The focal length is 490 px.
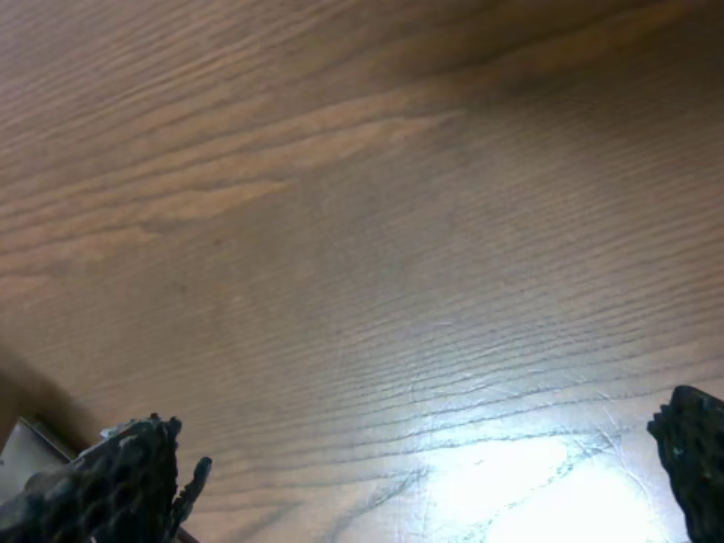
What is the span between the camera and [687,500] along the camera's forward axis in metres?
0.075

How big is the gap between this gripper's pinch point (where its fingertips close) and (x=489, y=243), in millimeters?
177

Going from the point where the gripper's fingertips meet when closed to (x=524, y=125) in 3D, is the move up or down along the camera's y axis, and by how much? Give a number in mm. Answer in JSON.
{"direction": "up", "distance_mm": 109}

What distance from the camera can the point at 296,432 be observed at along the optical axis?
29.2 cm

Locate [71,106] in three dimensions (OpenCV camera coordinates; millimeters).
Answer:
(-187, -107, 329)

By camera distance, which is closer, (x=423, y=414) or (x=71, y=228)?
(x=423, y=414)

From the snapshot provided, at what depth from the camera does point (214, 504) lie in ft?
1.021

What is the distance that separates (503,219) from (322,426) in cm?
15.6

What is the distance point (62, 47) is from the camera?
1.079ft

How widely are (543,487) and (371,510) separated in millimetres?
97

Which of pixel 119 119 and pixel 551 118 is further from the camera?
pixel 119 119

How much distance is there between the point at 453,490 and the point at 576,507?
2.55 inches

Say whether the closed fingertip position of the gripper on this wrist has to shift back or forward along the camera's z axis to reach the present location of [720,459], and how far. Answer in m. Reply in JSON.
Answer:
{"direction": "back", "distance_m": 0.025}

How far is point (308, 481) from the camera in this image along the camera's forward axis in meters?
0.291

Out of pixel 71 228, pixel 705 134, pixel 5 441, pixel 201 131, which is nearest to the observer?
pixel 705 134

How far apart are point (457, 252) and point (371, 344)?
2.77 inches

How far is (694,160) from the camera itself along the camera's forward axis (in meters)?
0.222

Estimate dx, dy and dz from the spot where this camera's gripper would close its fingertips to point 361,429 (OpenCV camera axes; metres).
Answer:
(-0.007, 0.055, 0.185)

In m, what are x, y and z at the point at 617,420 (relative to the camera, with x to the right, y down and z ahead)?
(0.130, 0.076, 0.239)

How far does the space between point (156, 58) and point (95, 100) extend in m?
0.051

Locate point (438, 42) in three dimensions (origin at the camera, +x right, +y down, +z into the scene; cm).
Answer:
(4.1, -12.1, 25.6)

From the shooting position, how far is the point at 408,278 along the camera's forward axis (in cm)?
26.8

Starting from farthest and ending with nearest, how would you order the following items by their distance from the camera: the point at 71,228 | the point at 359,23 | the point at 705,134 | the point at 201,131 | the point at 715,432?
the point at 71,228
the point at 201,131
the point at 359,23
the point at 705,134
the point at 715,432

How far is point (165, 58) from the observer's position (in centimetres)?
30.6

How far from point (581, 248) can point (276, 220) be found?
16.9 cm

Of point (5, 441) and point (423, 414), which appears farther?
point (5, 441)

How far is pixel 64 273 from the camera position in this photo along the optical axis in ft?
1.106
